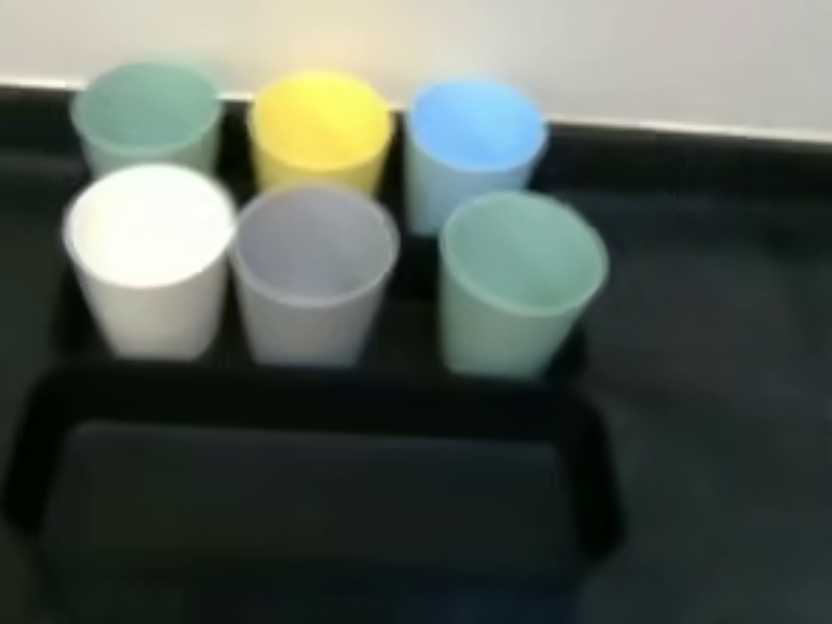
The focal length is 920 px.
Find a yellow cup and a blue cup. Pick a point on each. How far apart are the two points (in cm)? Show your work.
Yellow cup: at (322, 123), depth: about 49.6 cm
Blue cup: at (475, 117), depth: about 51.0 cm
Gap across the image: about 8.4 cm
Depth gap = 51.0 - 49.6 = 1.4 cm
Total distance = sqrt(gap across the image^2 + depth gap^2) = sqrt(8.4^2 + 1.4^2) = 8.5 cm
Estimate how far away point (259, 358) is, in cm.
44.6
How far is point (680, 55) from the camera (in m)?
0.52
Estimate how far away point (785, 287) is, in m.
0.56
